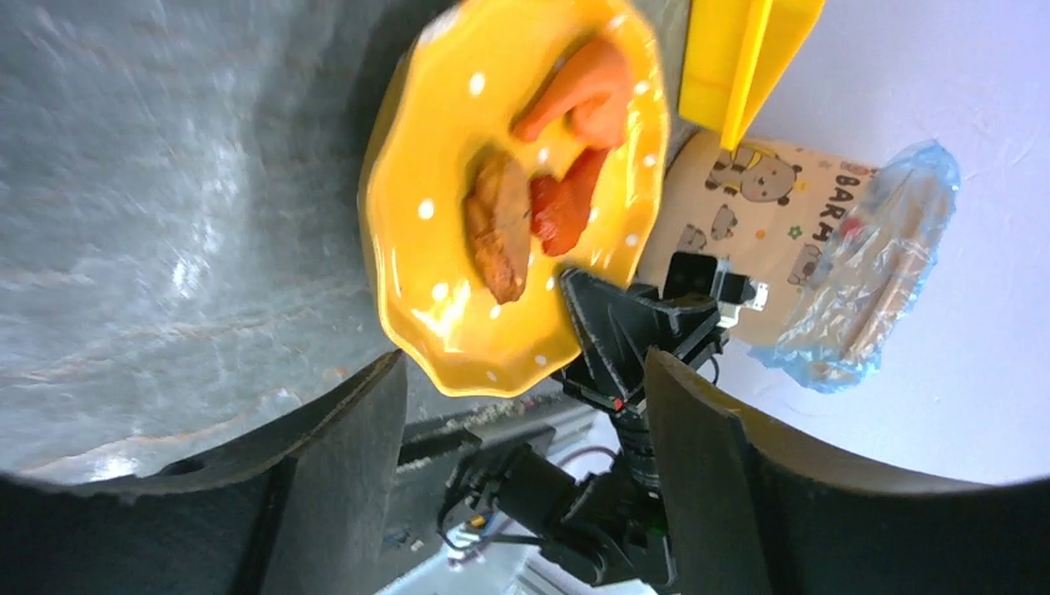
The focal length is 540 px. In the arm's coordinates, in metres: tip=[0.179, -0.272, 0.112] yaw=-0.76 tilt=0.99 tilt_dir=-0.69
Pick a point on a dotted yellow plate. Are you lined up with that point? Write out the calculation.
Dotted yellow plate: pixel (487, 347)
Where the gripper would land if it went straight down: (276, 232)
Offset right in the image: about 0.052 m
Offset up in the image: about -0.086 m
Image right, in the arm's axes = (cos(yaw), sin(yaw)) = (cos(-0.76), sin(-0.76)) = (0.725, -0.689)
Image up, in the arm's axes = (-sin(yaw), cos(yaw)) = (0.689, 0.725)
Move = offset right * image right + offset up * image up = 0.052 * (0.725, -0.689) + (-0.086) * (0.689, 0.725) = (-0.022, -0.098) m
Target = tip + move = (0.179, -0.272) + (-0.022, -0.098) = (0.157, -0.370) m
Distance to move = sqrt((-0.022)^2 + (-0.098)^2) = 0.100 m
Lined up (within 0.02 m)? 0.100 >= 0.02, so no
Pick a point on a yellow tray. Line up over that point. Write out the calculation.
Yellow tray: pixel (749, 34)
Where the gripper would land if it went straight down: (276, 232)
Offset right in the image: about 0.363 m
Offset up in the image: about -0.029 m (as if seen from straight overhead; perspective puts the point's pixel above the landing spot)
Image right, in the arm's axes = (cos(yaw), sin(yaw)) = (cos(-0.76), sin(-0.76)) = (0.725, -0.689)
Image up, in the arm's axes = (-sin(yaw), cos(yaw)) = (0.689, 0.725)
Move = offset right * image right + offset up * image up = 0.363 * (0.725, -0.689) + (-0.029) * (0.689, 0.725) = (0.243, -0.271) m
Target = tip + move = (0.179, -0.272) + (0.243, -0.271) = (0.422, -0.543) m
Distance to move = sqrt(0.243^2 + (-0.271)^2) = 0.364 m
Lined up to begin with (within 0.02 m)? 0.364 >= 0.02, so no
